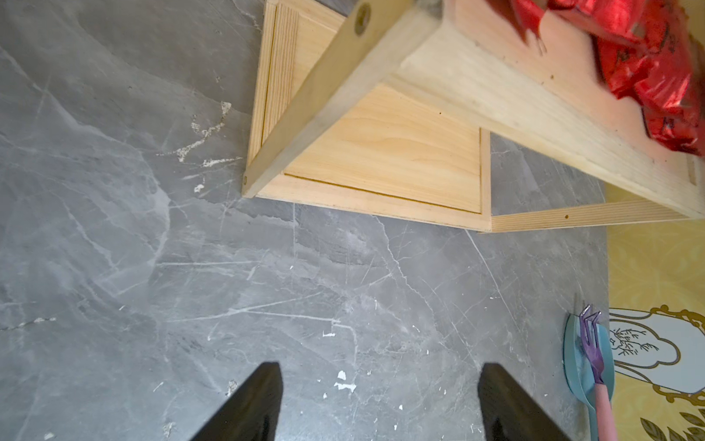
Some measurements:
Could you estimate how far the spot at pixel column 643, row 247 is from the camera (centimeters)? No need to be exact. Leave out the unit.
58
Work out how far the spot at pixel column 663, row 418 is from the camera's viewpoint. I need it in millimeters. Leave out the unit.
514
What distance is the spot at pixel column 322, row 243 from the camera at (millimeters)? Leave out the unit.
287
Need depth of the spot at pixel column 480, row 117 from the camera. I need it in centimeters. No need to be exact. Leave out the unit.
9
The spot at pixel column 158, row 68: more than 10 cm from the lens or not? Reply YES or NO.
YES.
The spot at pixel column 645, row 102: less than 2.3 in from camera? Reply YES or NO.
NO.
